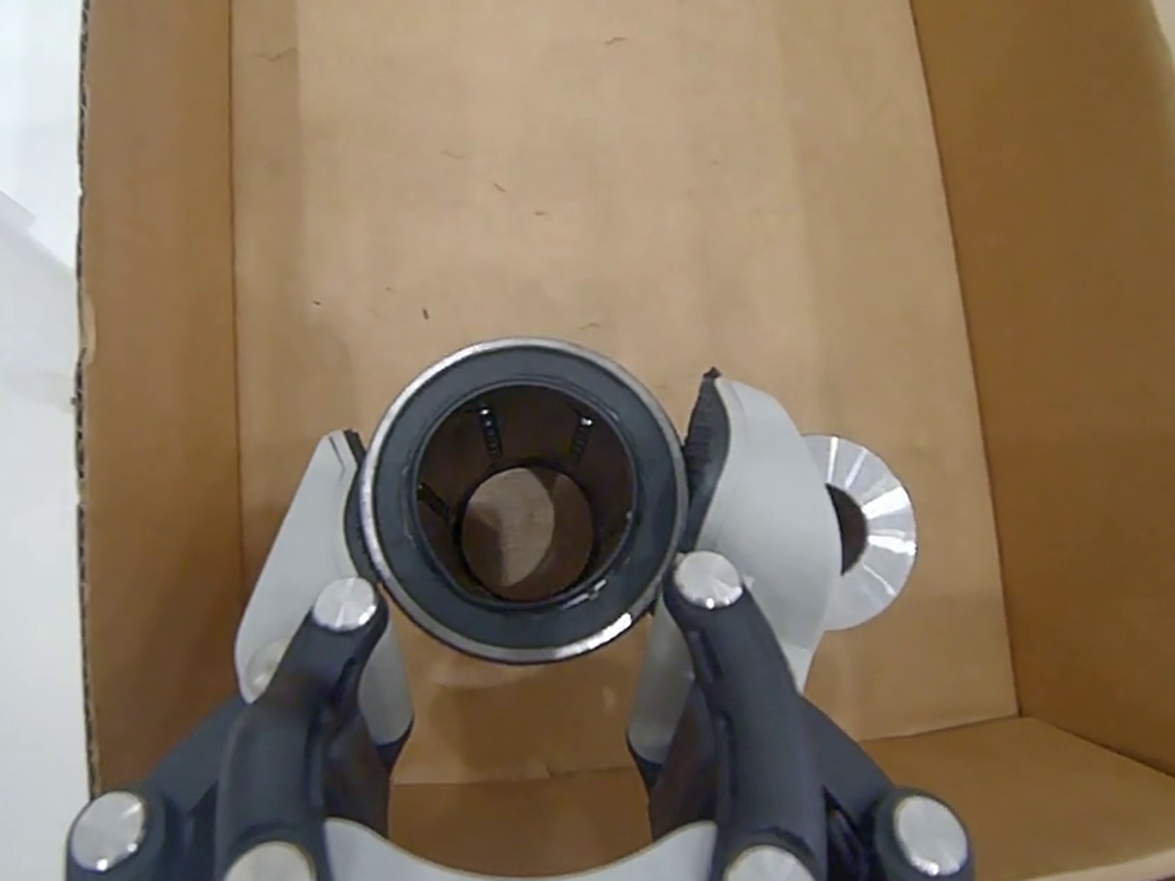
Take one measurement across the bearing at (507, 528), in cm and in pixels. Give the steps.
Actual size ≈ 5.1 cm
Edges: (445, 642), (602, 357)
Size in the image = √((602 − 445)² + (642 − 357)²) = 325 px
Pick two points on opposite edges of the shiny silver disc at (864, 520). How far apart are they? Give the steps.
Actual size ≈ 3.3 cm
Edges: (857, 443), (874, 617)
Size in the image = √((874 − 857)² + (617 − 443)²) = 175 px
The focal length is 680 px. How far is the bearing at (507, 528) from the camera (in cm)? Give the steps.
Distance = focal length × actual size ÷ size in the image = 680 × 5.1 ÷ 325 = 10.7 cm
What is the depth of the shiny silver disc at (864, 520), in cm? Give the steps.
Distance = focal length × actual size ÷ size in the image = 680 × 3.3 ÷ 175 = 12.8 cm
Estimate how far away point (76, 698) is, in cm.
16.8
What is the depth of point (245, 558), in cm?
16.6
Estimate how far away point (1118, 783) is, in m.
0.134
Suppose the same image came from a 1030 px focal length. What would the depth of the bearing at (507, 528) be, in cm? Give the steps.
Distance = focal length × actual size ÷ size in the image = 1030 × 5.1 ÷ 325 = 16.2 cm
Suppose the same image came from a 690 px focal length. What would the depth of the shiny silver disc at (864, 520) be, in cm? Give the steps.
Distance = focal length × actual size ÷ size in the image = 690 × 3.3 ÷ 175 = 13.0 cm
